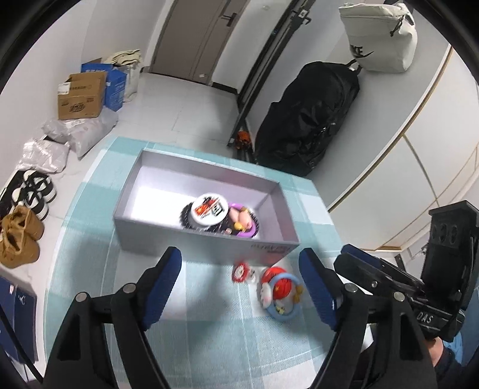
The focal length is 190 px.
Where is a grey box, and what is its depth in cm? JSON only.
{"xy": [162, 182], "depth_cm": 21.7}
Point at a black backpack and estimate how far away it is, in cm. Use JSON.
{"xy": [298, 127], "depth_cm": 47.3}
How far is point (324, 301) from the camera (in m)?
0.070
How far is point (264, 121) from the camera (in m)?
0.640
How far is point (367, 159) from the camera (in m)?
0.392
